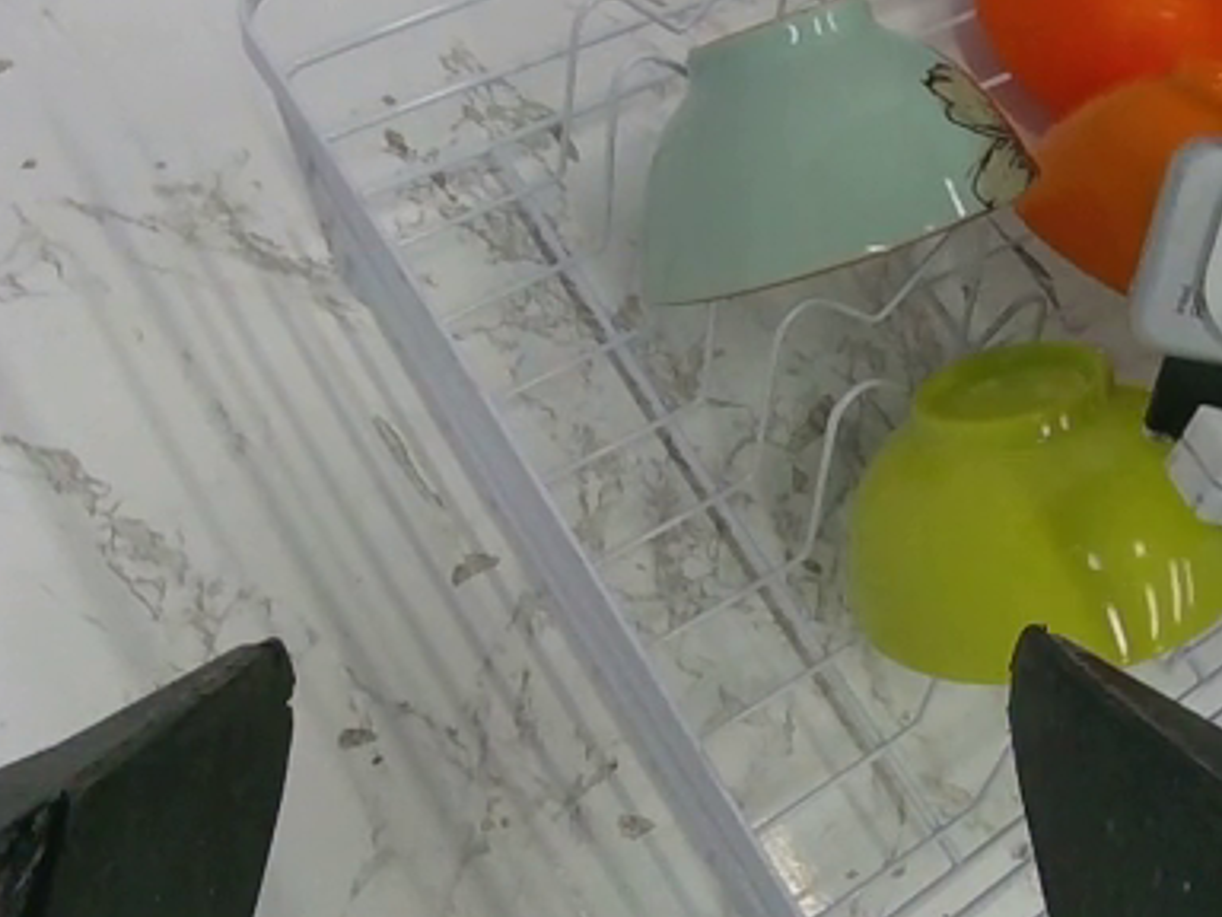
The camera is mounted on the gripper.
To bring the yellow-green bowl seen at [1019, 504] to the pale green bowl seen at [828, 141], should the robot move it toward the left or the right side of the image? left
is a 200mm opening between the fingers too small for the pale green bowl seen at [828, 141]? No
Tell me whether the yellow-green bowl seen at [1019, 504] needs to go down or up in the image to reach the pale green bowl seen at [828, 141]. up
